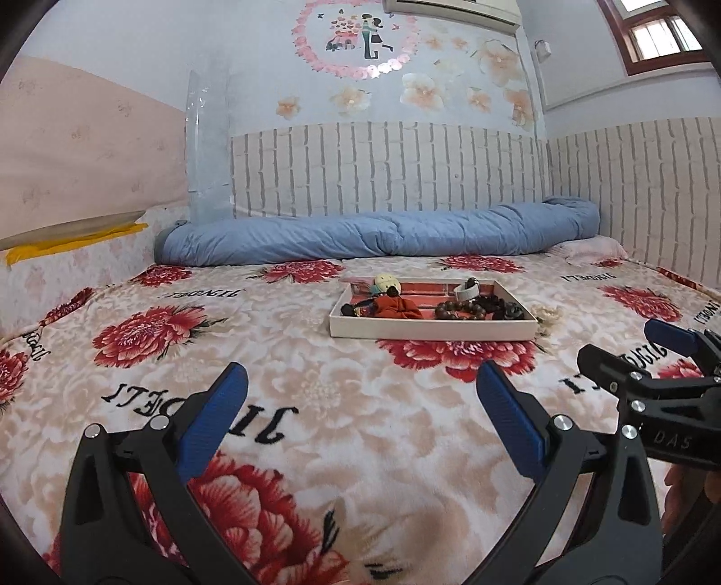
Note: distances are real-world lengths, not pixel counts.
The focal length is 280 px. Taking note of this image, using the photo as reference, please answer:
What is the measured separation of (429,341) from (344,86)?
1.371 m

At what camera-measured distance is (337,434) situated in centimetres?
23.3

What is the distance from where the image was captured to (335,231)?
38.59 inches

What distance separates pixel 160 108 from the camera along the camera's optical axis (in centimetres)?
83.3

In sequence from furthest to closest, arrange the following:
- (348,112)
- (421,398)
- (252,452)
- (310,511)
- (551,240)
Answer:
(348,112) → (551,240) → (421,398) → (252,452) → (310,511)

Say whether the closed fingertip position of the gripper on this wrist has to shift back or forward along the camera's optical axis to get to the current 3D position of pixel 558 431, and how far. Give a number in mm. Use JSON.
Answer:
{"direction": "back", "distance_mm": 72}

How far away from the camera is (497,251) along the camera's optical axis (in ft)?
3.199

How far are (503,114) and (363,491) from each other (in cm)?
175.1

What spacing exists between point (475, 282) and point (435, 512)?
49.1 centimetres

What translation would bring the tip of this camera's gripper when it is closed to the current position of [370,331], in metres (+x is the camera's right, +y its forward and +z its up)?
(0.015, 0.281, -0.032)

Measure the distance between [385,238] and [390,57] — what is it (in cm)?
107.9

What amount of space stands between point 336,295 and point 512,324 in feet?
1.221

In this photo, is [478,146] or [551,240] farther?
[478,146]

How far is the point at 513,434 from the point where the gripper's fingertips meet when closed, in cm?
7.8

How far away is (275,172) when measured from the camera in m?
1.294

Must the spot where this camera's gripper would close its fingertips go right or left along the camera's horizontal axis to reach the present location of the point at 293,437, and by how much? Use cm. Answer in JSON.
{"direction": "left", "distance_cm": 6.2}

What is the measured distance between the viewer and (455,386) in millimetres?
297

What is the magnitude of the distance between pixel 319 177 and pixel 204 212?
64.8 centimetres

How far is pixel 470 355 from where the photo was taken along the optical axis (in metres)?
0.366

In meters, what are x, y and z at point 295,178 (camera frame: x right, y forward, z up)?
(-0.327, 1.309, 0.544)

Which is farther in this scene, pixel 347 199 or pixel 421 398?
pixel 347 199

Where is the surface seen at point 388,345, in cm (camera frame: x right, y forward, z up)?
(4.1, 39.8, -8.6)

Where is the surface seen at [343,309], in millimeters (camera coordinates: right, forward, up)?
(-30, 485, -40)

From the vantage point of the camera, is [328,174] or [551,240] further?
[328,174]

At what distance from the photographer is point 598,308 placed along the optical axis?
17.55 inches

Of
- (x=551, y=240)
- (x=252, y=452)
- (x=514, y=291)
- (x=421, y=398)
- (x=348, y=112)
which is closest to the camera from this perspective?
(x=252, y=452)

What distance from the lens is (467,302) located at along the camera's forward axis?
524 mm
